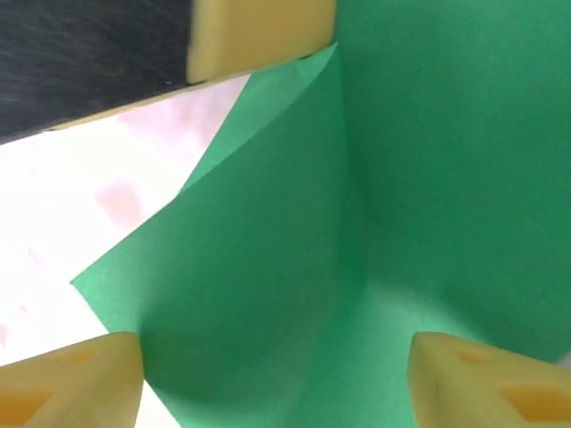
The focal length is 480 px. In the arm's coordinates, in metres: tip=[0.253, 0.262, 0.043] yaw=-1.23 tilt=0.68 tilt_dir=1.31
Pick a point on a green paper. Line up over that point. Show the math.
Green paper: pixel (450, 172)
Spot straight below the gripper: (317, 326)
Error right in the picture ≈ 0.025 m
Error up in the picture ≈ 0.035 m
Picture right, in the arm's axes = (cos(yaw), sin(yaw)) = (cos(-1.23), sin(-1.23)) = (0.334, -0.942)
Picture up, in the arm's axes = (-sin(yaw), cos(yaw)) = (0.942, 0.334)
Move = error right × picture right + error up × picture up = 0.025 × (0.334, -0.942) + 0.035 × (0.942, 0.334) = (0.041, -0.012) m
New position = tip + move = (0.253, 0.262) + (0.041, -0.012) = (0.294, 0.250) m
Length of the move = √(0.041² + (-0.012)²) = 0.043 m
Lined up before the move (within 0.02 m)? 0.043 ≥ 0.02, so no
